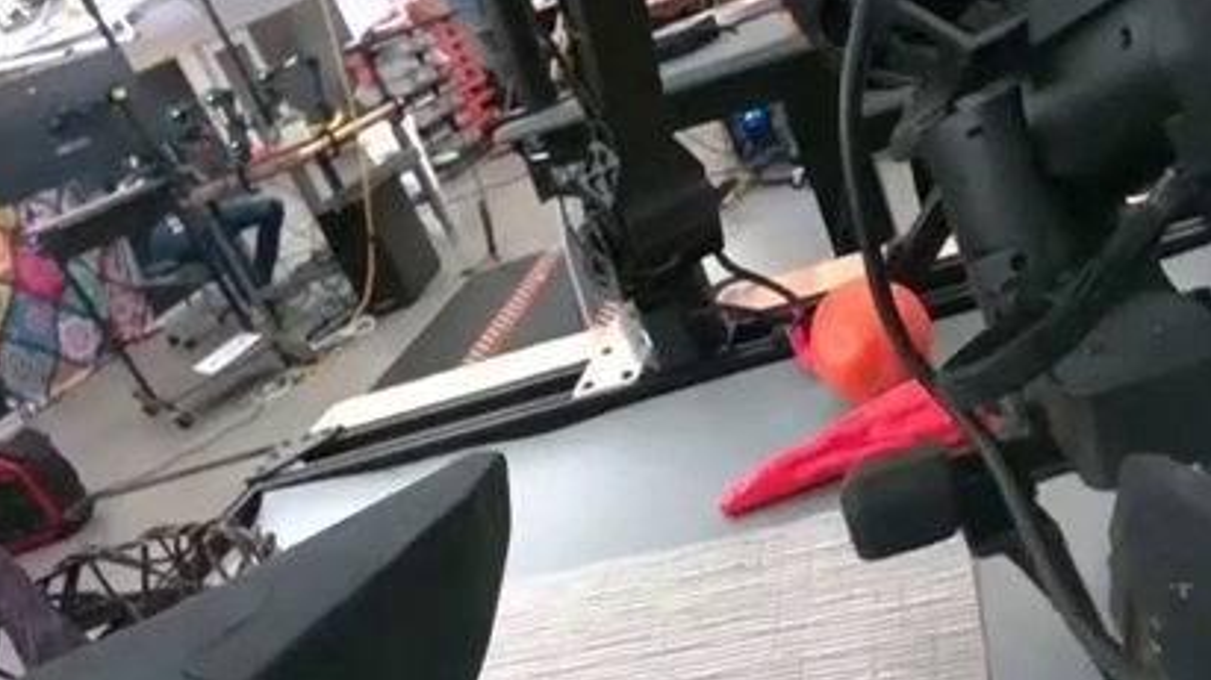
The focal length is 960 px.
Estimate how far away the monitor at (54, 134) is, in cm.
349.8
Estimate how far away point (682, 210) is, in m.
0.599
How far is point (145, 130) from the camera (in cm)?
369.8
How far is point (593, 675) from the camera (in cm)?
42.3
